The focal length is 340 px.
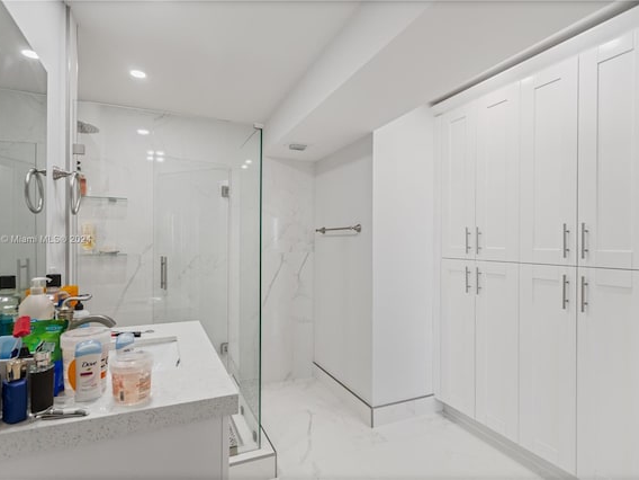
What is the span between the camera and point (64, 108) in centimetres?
142

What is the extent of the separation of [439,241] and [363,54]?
60.7 inches

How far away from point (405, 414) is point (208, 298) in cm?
166

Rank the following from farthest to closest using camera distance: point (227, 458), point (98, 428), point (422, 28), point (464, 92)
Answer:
point (464, 92)
point (422, 28)
point (227, 458)
point (98, 428)

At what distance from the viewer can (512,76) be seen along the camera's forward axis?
2037 mm

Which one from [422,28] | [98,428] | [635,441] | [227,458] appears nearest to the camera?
[98,428]

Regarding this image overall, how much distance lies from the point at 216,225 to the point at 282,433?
1.47 meters

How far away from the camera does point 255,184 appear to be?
2.02 metres

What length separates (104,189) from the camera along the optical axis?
5.63 feet

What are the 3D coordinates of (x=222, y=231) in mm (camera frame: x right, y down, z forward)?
(-575, -49, 1992)

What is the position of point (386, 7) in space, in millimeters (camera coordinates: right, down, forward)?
(257, -896, 1328)

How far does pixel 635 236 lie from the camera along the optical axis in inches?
60.6

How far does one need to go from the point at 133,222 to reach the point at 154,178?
0.26 meters

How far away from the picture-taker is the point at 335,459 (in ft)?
6.71

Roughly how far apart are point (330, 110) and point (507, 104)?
107 centimetres

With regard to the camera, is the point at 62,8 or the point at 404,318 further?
the point at 404,318

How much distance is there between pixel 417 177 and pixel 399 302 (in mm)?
938

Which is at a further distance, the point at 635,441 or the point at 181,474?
the point at 635,441

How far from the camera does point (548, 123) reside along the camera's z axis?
1.88 meters

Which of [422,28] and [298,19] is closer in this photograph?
[422,28]

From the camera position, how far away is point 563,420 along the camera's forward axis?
5.87ft

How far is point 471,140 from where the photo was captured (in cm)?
232

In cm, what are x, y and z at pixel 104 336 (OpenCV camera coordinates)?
(-64, 28, 98)
